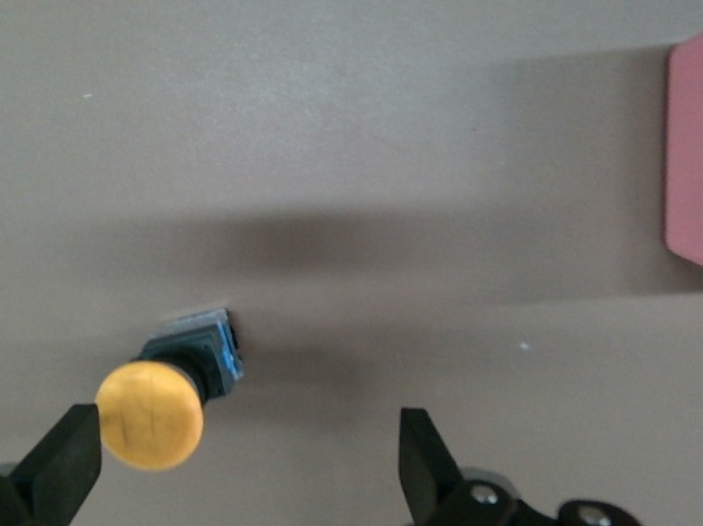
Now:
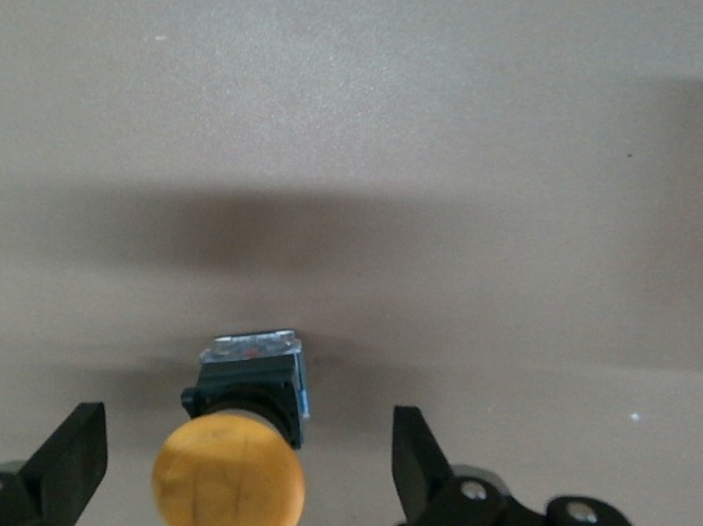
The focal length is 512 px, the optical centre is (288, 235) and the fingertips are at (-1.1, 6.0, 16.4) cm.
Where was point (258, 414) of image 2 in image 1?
[174, 364]
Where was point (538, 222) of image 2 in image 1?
[410, 197]
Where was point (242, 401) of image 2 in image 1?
[165, 358]
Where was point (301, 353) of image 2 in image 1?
[227, 325]
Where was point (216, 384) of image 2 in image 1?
[154, 352]
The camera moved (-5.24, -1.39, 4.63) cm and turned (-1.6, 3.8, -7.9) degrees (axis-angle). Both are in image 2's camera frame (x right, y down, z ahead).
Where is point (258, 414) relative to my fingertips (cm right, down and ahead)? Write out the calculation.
Match in image 1: (174, 364)
Lens distortion: small
Without the rotation = (174, 364) rotated by (1.6, -3.8, 7.9) degrees = (123, 332)
Disparity in x = 123 - 258 = -135 px
Pixels from centre = 123 - 288 = -165 px
Depth = (focal length * move right - pixels from centre * move ahead) / disparity = (512 * (-5.24) - (-165) * 4.63) / (-135) = (-2682.88 - (-763.95)) / (-135) = -1918.93 / (-135) = 14.2 cm
Right of the camera = (x - centre x) * depth / focal length = (258 - 288) * 14.2 / 512 = -0.8 cm
Down from the camera = (y - centre y) * depth / focal length = (414 - 235) * 14.2 / 512 = 5.0 cm
Offset = (right, down, depth) - fingertips = (-0.8, 5.0, 14.2) - (-1.1, 6.0, 16.4) = (0.3, -1.0, -2.2) cm
Between the fingers? maybe
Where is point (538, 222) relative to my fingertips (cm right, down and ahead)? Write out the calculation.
Match in image 1: (410, 197)
Lens distortion: small
Without the rotation = (410, 197) rotated by (1.6, -3.8, 7.9) degrees = (380, 198)
Disparity in x = 380 - 538 = -158 px
Pixels from centre = 380 - 288 = 92 px
Depth = (focal length * move right - pixels from centre * move ahead) / disparity = (512 * (-5.24) - 92 * 4.63) / (-158) = (-2682.88 - 425.96) / (-158) = -3108.84 / (-158) = 19.7 cm
Right of the camera = (x - centre x) * depth / focal length = (538 - 288) * 19.7 / 512 = 9.6 cm
Down from the camera = (y - centre y) * depth / focal length = (222 - 235) * 19.7 / 512 = -0.5 cm
Offset = (right, down, depth) - fingertips = (9.6, -0.5, 19.7) - (-1.1, 6.0, 16.4) = (10.7, -6.5, 3.3) cm
Between the fingers? no
